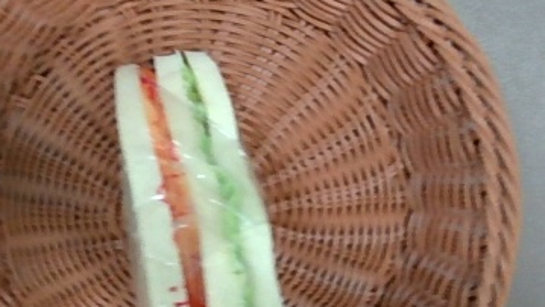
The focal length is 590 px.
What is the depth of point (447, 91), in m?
0.246
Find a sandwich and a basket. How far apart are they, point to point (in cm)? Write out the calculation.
Sandwich: at (204, 268), depth ~ 20.1 cm
Basket: at (369, 104), depth ~ 28.4 cm
Offset across the image ~ 10.4 cm
Depth offset = 28.4 - 20.1 = 8.3 cm
Total distance = sqrt(offset across the image**2 + depth offset**2) = sqrt(10.4**2 + 8.3**2) = 13.3 cm
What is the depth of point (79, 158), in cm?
29.8
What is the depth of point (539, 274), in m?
0.310
